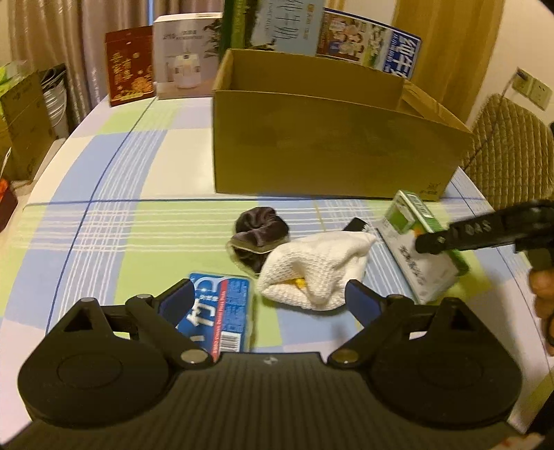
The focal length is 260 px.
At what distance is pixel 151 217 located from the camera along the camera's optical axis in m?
0.269

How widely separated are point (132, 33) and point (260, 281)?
0.525 metres

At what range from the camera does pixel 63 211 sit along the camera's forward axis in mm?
255

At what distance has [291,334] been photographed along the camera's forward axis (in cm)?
19.9

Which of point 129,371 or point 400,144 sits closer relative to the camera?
point 129,371

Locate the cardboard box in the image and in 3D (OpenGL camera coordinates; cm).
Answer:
[329,138], at (6.1, 8.5, -25.6)

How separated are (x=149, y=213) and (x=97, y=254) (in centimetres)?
7.7

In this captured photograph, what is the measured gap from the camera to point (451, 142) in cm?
26.2

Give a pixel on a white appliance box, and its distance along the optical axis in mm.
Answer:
(187, 73), 452 mm

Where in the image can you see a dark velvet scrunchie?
(260,232)

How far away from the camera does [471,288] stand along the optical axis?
0.243 metres

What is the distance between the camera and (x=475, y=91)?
681 mm

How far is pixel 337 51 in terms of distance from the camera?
49.6cm

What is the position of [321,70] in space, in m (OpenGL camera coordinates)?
(0.086, 0.256, -0.383)

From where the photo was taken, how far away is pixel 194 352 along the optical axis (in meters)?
0.062

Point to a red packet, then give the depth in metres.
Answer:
(130, 74), 0.423 metres

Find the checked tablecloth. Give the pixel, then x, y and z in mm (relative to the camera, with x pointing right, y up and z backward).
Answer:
(104,215), at (-197, 6, -262)

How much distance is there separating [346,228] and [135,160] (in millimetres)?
303

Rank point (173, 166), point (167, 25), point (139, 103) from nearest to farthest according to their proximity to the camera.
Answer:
1. point (173, 166)
2. point (167, 25)
3. point (139, 103)

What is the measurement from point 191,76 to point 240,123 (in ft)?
1.085

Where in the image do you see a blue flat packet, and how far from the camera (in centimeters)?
(218, 312), 17.5 centimeters

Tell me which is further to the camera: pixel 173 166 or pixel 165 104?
pixel 165 104

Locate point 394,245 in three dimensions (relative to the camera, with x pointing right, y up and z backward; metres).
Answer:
(0.137, -0.029, -0.262)
